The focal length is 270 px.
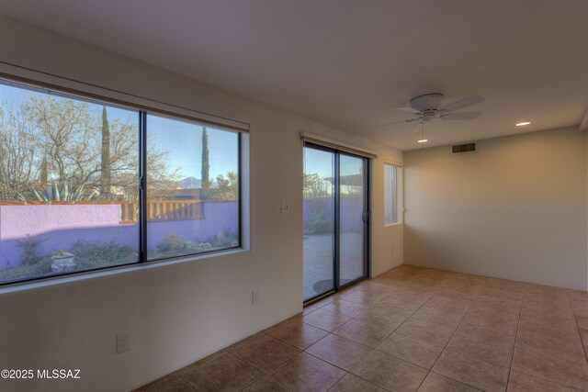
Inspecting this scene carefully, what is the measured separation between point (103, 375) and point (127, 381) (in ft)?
0.60

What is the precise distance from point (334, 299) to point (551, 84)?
3187mm

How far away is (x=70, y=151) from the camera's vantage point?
1743 mm

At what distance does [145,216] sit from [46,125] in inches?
32.2

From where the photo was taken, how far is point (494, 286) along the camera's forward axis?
13.3ft

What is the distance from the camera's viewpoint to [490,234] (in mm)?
4508

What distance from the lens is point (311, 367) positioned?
2.16 m

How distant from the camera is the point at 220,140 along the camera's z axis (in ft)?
8.37

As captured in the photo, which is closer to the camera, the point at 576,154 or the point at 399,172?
the point at 576,154

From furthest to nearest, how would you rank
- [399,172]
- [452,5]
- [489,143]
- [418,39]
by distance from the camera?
1. [399,172]
2. [489,143]
3. [418,39]
4. [452,5]

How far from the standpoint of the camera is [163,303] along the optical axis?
205 cm

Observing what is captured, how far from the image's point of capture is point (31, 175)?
1.62 meters

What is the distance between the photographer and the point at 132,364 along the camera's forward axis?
1894mm

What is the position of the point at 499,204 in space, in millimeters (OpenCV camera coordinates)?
(3391, 137, 4414)

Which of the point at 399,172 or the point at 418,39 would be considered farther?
the point at 399,172

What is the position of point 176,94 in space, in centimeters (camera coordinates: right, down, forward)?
(-94, -82, 215)

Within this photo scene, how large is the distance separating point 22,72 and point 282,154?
80.5 inches

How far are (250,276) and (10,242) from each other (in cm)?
173

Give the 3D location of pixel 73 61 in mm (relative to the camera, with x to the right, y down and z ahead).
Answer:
(-1380, -847, 1677)

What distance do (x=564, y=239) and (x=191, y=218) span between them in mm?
5114

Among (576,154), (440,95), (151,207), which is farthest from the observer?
(576,154)

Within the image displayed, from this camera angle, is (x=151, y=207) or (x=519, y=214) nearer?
(x=151, y=207)

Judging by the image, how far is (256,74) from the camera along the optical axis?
2164mm
